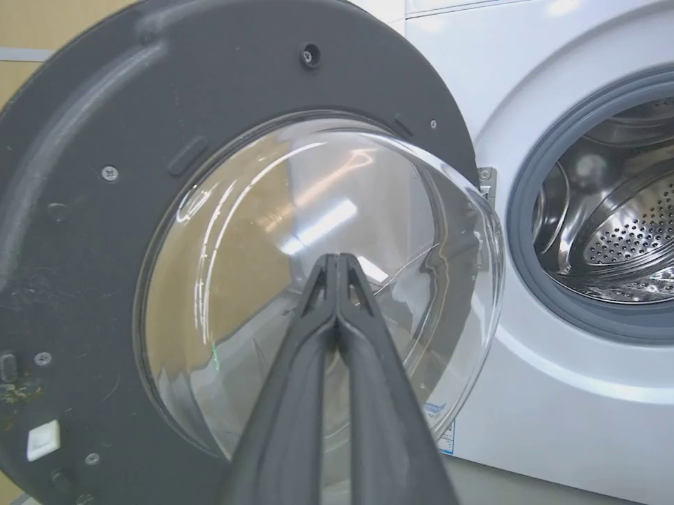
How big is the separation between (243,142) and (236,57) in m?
0.047

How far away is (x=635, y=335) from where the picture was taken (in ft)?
1.417

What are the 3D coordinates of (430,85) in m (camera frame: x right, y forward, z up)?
(0.083, 0.300, 0.150)

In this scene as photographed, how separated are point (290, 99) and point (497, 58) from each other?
287 mm

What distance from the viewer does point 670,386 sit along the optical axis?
0.434 m

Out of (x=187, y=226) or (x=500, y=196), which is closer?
(x=187, y=226)

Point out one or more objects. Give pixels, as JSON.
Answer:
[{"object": "washing machine door", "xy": [73, 231]}]

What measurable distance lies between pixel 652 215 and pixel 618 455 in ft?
1.510

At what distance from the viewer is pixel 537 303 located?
46.9 centimetres

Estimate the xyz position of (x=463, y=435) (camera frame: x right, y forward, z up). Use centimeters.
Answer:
(21.8, 58.8, -31.6)

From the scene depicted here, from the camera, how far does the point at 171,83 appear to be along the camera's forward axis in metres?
0.176

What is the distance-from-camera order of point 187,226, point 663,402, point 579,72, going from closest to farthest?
1. point 187,226
2. point 579,72
3. point 663,402

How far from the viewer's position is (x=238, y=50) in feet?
0.629

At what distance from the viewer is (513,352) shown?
492mm

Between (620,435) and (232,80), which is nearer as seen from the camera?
(232,80)

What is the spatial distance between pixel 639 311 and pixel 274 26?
55.4 centimetres

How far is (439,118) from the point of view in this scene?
0.317 m

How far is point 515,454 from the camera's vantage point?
56.0 cm
